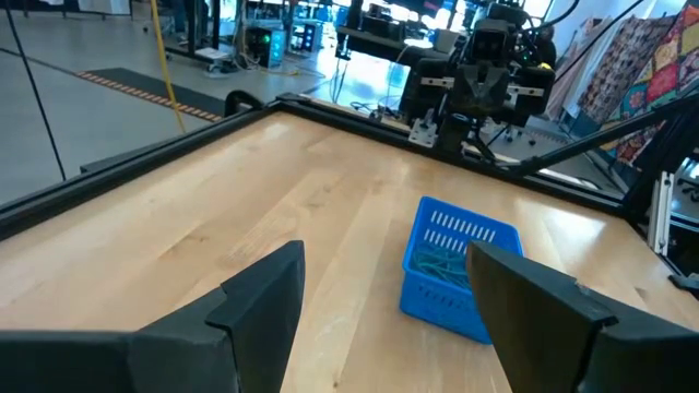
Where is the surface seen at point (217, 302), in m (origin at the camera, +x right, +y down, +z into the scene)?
(-0.026, 0.020, 0.067)

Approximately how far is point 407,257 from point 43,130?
2.738 meters

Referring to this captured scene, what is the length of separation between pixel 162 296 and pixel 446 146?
56.7 centimetres

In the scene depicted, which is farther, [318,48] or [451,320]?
[318,48]

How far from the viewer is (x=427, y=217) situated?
1.373 feet

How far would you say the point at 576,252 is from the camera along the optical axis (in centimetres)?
50.7

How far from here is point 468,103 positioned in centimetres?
49.2

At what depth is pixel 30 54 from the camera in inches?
126.17

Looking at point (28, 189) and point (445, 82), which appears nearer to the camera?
point (445, 82)

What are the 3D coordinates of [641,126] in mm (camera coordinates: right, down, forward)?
(496, -127, 599)

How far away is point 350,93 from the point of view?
3895mm

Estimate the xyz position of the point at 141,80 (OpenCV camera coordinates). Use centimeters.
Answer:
(-196.6, -111.8, 327.1)

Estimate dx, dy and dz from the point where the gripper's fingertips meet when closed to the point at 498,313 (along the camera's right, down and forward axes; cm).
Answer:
(2.6, 0.9, -2.2)

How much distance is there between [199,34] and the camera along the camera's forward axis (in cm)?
420.7

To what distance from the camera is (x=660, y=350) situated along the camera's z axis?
47 millimetres

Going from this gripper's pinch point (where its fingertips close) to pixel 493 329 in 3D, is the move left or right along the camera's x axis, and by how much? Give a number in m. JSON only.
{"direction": "right", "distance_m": 0.026}

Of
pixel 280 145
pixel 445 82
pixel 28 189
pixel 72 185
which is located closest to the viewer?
pixel 72 185

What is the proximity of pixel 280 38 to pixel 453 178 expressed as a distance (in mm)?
4707

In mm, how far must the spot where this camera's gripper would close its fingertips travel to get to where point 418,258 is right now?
280

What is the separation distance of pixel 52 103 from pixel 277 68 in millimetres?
2823

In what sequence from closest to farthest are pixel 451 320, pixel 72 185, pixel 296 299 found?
pixel 296 299 < pixel 451 320 < pixel 72 185

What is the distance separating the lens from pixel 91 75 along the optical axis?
10.127 ft

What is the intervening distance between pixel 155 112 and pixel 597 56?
5.386 metres

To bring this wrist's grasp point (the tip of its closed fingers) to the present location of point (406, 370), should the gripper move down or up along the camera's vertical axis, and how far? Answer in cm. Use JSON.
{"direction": "down", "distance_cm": 11.3}

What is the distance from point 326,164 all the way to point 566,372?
1.713ft

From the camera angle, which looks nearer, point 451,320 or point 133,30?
point 451,320

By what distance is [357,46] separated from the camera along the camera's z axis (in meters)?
1.267
